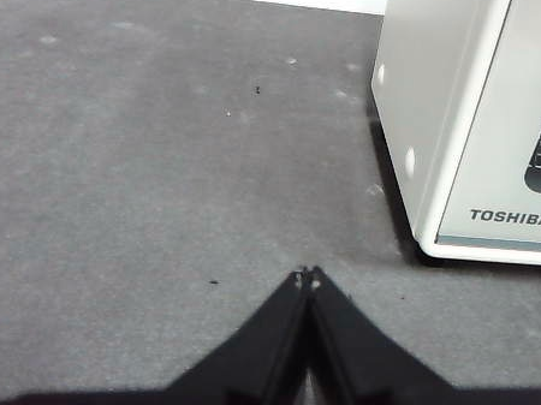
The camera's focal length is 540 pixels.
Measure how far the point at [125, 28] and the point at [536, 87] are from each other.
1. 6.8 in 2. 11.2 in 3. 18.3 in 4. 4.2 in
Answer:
3
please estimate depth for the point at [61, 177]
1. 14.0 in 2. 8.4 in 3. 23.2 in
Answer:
1
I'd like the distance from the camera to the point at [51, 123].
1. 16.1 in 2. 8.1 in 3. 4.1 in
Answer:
1
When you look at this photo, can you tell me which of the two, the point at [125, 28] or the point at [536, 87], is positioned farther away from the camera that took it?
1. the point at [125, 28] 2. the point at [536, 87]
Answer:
1
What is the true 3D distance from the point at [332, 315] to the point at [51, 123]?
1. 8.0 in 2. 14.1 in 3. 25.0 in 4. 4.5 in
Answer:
2
